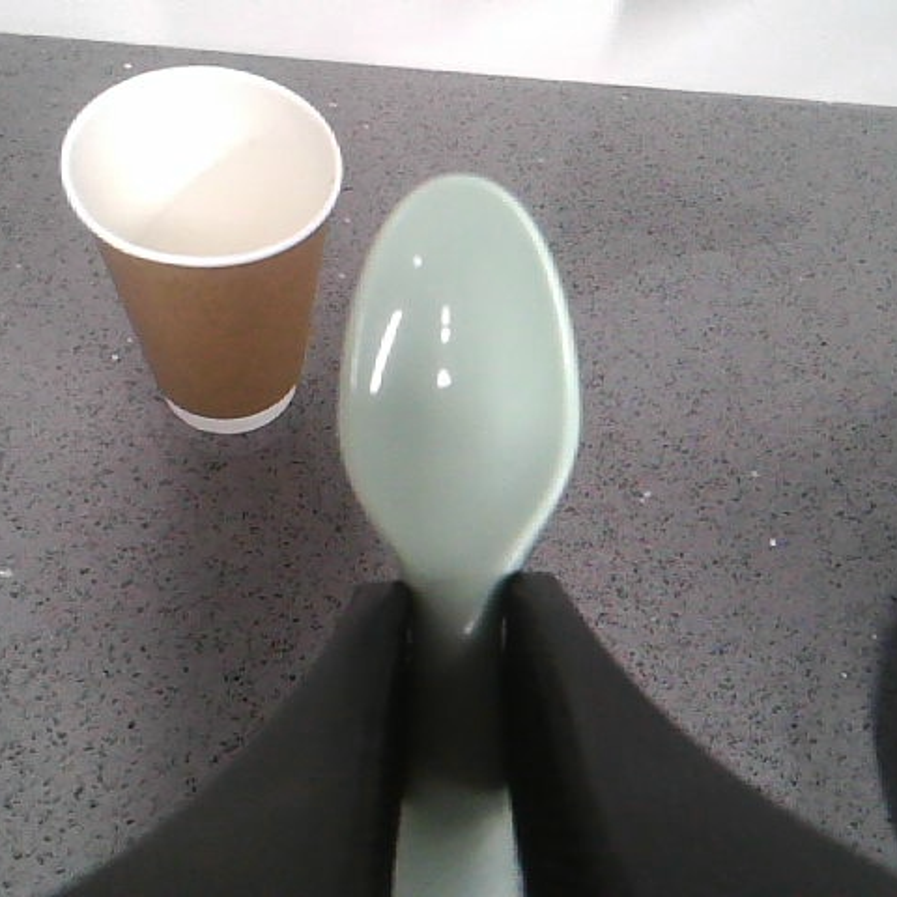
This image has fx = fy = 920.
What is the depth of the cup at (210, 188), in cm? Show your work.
True size ≈ 12.6 cm
Edges: (154, 72), (300, 373)
Apparent size = √((300 − 154)² + (373 − 72)²) = 335 px
Distance from the camera = focal length × true size / apparent size = 920 × 12.6 / 335 = 34.6 cm
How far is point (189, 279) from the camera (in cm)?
28.8
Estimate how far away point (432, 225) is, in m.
0.149
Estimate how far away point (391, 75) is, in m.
0.534
